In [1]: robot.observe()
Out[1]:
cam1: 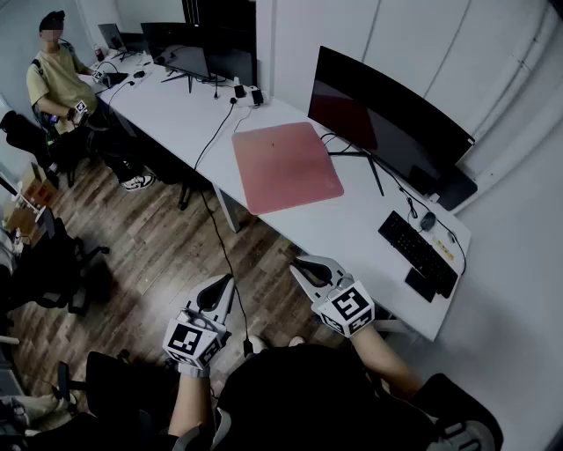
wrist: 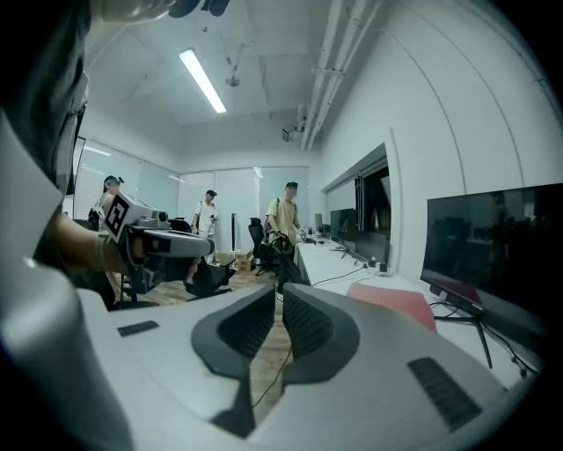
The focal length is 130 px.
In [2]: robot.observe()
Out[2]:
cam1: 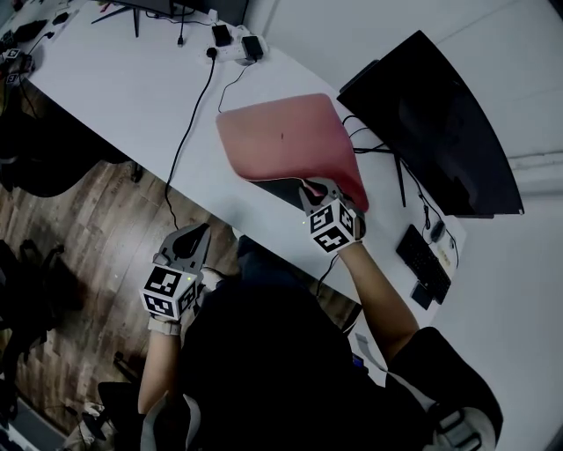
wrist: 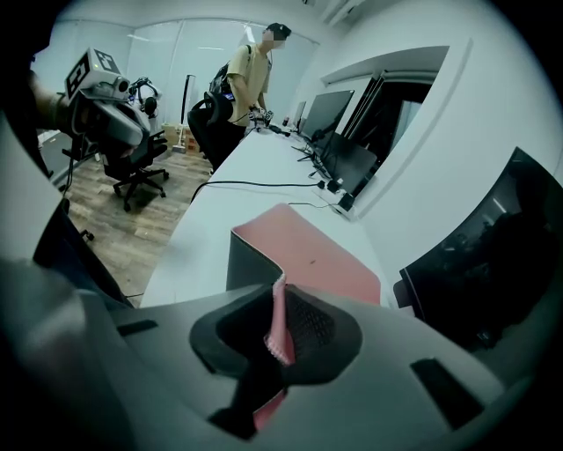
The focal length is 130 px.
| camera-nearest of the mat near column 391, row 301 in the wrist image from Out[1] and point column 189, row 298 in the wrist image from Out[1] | mat near column 391, row 301 in the wrist image from Out[1] |
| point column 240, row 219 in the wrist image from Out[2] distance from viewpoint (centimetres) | 32 |
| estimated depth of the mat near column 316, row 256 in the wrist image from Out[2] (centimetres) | 32 |
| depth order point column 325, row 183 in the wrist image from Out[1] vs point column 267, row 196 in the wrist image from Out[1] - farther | point column 267, row 196 in the wrist image from Out[1] |
